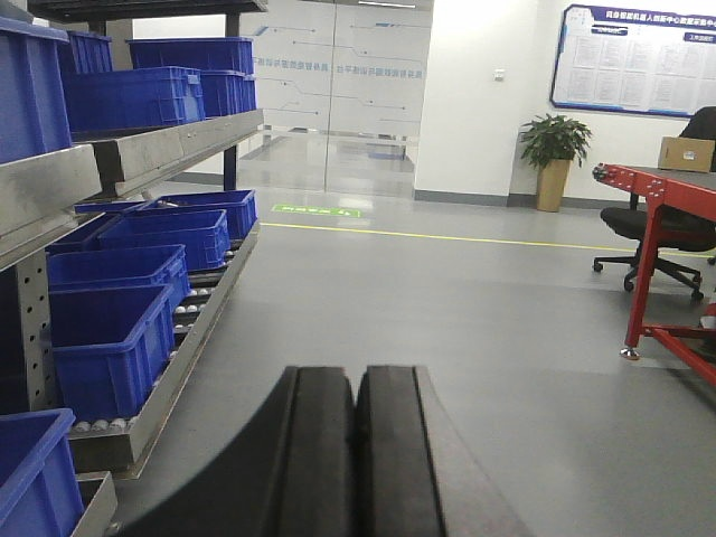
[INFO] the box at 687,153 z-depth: 2.7 meters
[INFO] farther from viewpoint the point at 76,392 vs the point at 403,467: the point at 76,392
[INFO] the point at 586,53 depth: 5.5 meters
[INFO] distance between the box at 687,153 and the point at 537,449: 1.8 meters
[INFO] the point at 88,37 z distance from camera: 1.9 meters
